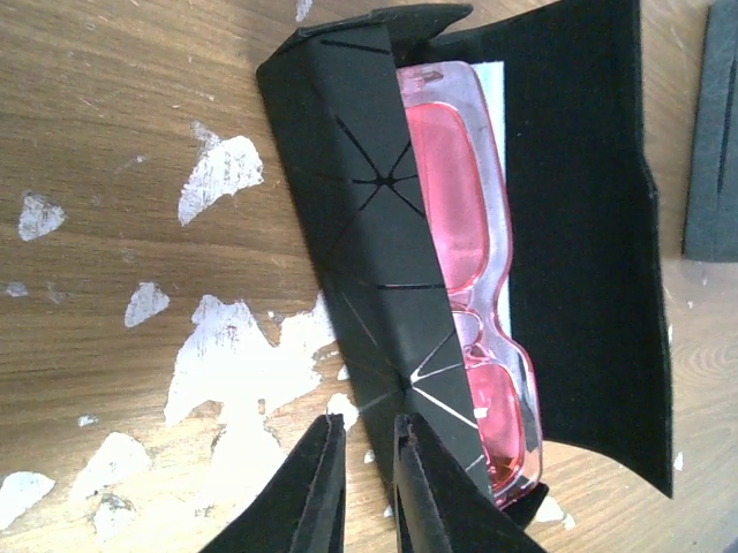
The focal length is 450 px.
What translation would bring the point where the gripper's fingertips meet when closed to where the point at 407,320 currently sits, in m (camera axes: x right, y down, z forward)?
(0.009, -0.024, 0.020)

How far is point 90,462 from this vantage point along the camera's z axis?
0.102 metres

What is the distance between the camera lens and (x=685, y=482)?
342 millimetres

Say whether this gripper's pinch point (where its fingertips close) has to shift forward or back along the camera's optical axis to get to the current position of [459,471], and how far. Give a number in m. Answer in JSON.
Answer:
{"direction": "back", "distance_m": 0.028}

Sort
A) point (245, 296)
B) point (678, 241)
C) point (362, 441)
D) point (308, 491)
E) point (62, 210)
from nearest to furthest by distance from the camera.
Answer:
point (308, 491) < point (62, 210) < point (245, 296) < point (362, 441) < point (678, 241)

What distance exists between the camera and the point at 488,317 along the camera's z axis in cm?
13.2

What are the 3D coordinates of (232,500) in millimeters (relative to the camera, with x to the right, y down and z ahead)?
(-37, 60, 123)

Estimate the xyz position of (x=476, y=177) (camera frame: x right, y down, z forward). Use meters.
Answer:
(0.030, -0.028, 0.122)

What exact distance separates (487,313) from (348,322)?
4.0 cm

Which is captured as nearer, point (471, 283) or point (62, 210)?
point (62, 210)

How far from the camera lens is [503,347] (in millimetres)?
137

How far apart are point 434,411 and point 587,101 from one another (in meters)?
0.097

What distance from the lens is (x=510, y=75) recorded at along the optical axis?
133mm

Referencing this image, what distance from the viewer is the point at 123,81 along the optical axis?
0.098 m

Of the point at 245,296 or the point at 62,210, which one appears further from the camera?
the point at 245,296

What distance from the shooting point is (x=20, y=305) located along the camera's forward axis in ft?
0.299

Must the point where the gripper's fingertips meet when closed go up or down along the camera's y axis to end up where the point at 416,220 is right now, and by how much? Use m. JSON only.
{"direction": "up", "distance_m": 0.049}

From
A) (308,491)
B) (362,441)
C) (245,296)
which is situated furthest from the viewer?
(362,441)

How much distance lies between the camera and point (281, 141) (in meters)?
0.116

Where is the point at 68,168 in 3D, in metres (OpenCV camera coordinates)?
(-0.062, -0.024, 0.094)

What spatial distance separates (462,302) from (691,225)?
9.51 inches

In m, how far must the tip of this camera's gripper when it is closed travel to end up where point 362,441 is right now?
0.057

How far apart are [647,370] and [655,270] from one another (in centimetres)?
3.2

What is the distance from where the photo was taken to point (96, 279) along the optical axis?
9.9 cm

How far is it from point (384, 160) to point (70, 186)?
2.67 inches

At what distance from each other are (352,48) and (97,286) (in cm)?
7.6

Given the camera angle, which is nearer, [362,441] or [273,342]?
[273,342]
